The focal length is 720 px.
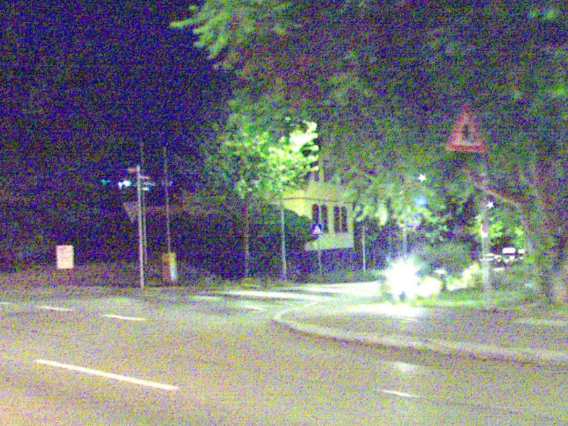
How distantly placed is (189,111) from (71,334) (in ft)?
66.2

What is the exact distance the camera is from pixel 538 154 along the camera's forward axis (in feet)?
35.7

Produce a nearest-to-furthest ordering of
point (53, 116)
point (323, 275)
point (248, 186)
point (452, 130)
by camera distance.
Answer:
point (452, 130), point (248, 186), point (53, 116), point (323, 275)

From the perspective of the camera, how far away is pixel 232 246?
1487 inches

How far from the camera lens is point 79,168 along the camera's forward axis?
30776mm

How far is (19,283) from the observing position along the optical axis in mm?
29857

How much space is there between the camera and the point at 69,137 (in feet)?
102

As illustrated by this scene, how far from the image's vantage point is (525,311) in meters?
10.8

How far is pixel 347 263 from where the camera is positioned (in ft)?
157

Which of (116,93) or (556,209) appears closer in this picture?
(556,209)

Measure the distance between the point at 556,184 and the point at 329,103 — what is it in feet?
13.6

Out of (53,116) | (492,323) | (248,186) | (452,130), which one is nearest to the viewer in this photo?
(492,323)

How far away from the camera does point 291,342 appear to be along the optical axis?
10.6 metres

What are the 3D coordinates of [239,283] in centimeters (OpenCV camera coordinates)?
(-179, 294, 3130)

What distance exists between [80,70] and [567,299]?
28006mm

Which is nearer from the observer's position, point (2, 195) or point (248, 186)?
point (2, 195)

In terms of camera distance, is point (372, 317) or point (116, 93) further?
point (116, 93)

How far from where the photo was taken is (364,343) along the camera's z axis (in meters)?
9.78

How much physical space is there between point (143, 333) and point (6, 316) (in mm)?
5036

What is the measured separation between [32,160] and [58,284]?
8145 mm

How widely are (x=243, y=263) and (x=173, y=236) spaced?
12.6 metres

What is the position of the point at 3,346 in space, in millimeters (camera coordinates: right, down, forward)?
(-3955, 1887, 11196)

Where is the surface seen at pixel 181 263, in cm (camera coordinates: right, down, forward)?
(-537, 270, 4086)
